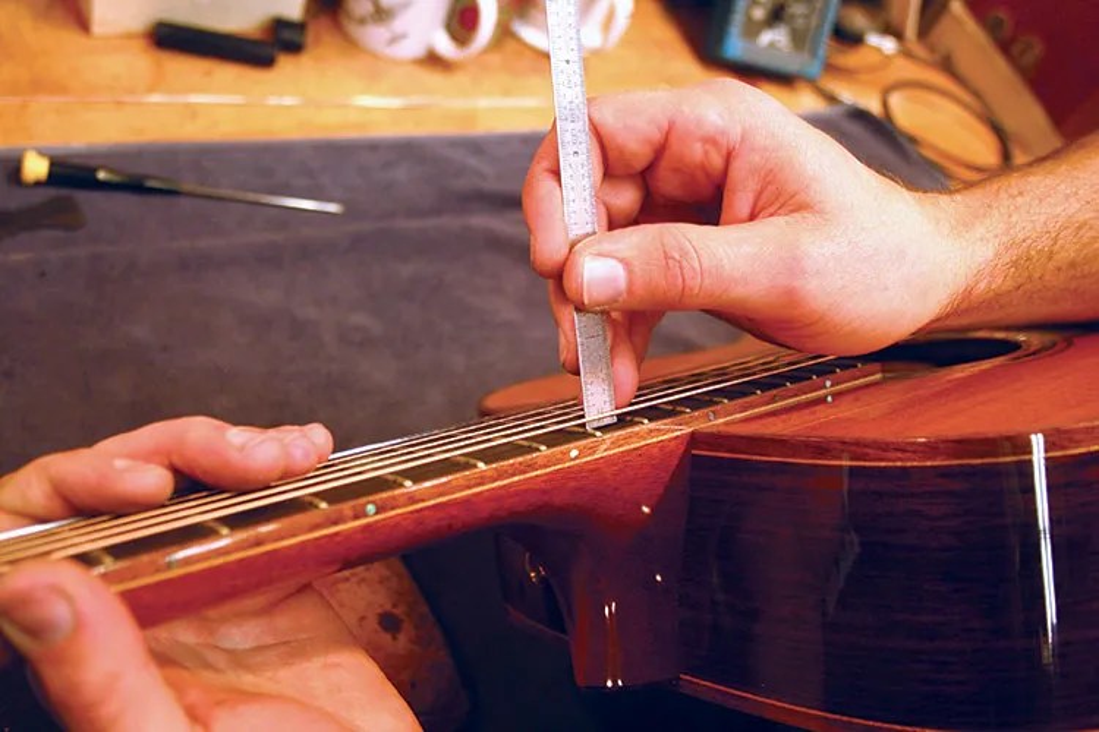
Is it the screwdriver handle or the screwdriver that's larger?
the screwdriver
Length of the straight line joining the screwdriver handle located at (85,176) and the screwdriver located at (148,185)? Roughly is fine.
35 millimeters
